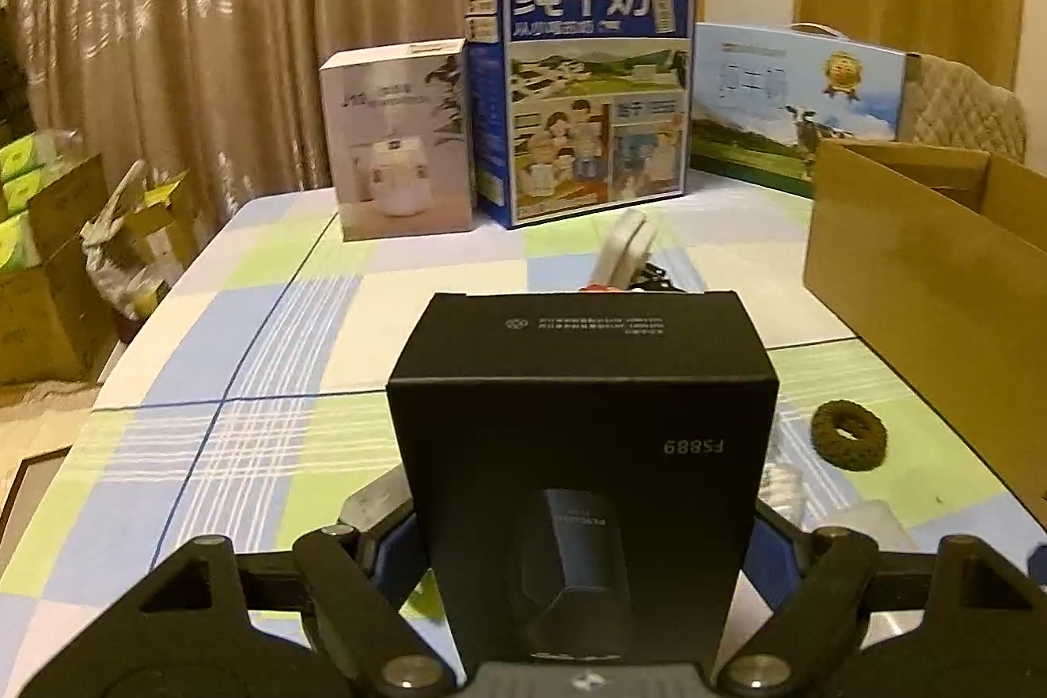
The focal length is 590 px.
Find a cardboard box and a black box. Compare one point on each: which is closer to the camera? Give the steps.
Cardboard box: pixel (578, 41), depth ≈ 51.0 cm
Black box: pixel (583, 441), depth ≈ 9.7 cm
Comparison: 9.7 < 51.0
Closer: black box
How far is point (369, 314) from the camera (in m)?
0.442
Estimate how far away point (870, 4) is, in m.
0.700
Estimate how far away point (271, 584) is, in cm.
7.9
